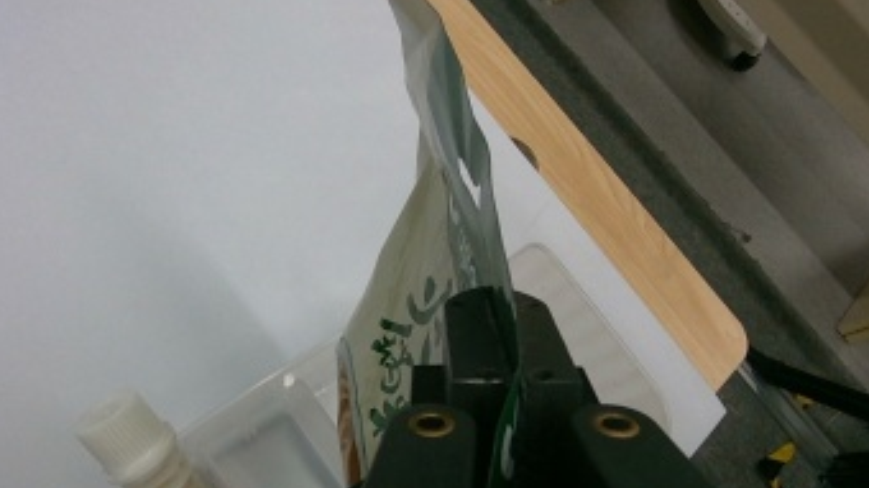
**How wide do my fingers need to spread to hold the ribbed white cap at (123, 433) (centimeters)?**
~2.2 centimeters.

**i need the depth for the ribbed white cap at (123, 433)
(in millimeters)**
~137 millimeters.

